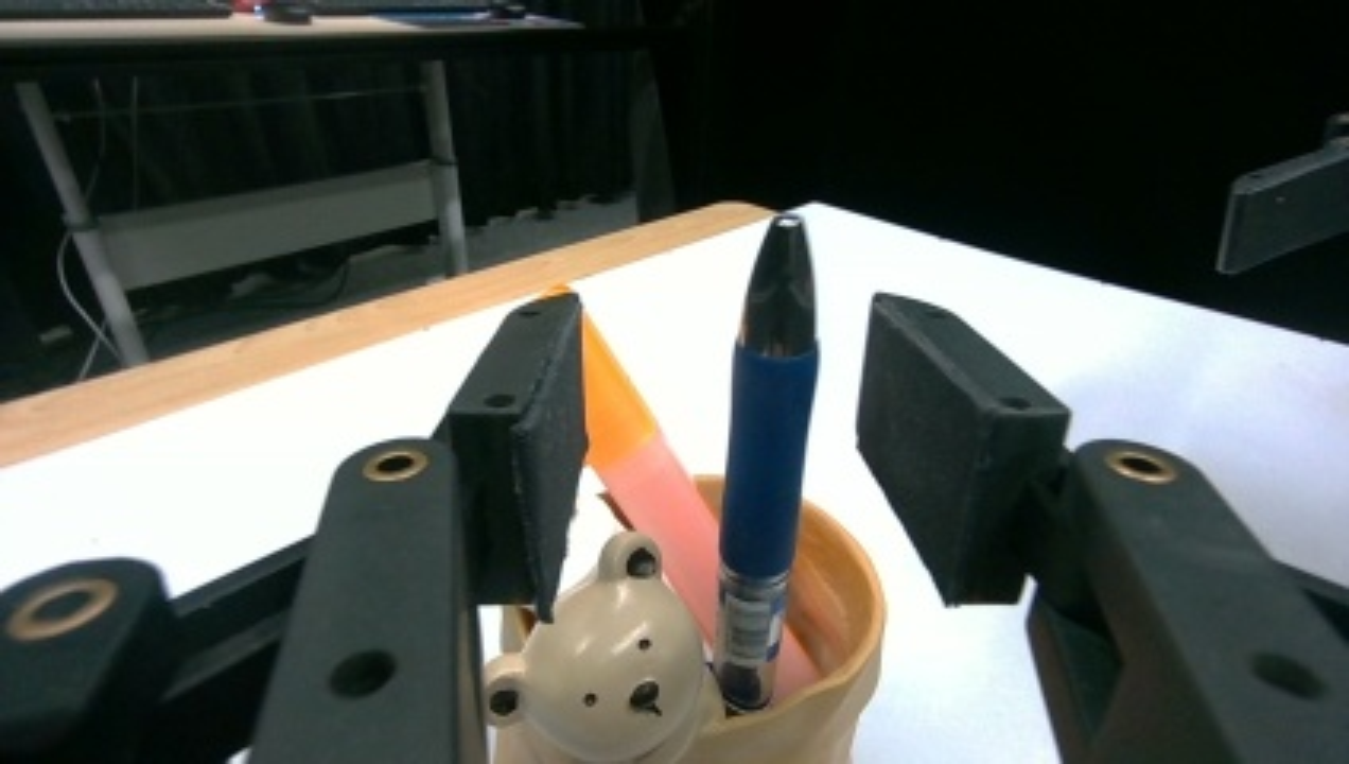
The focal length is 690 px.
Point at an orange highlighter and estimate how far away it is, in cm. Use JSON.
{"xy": [631, 456], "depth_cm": 14.0}
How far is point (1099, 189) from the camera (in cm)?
79.3
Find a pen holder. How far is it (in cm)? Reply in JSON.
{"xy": [803, 727], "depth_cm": 12.3}
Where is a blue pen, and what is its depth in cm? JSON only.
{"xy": [774, 370], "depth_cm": 8.6}
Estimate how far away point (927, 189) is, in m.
0.983
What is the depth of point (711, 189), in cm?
142.3
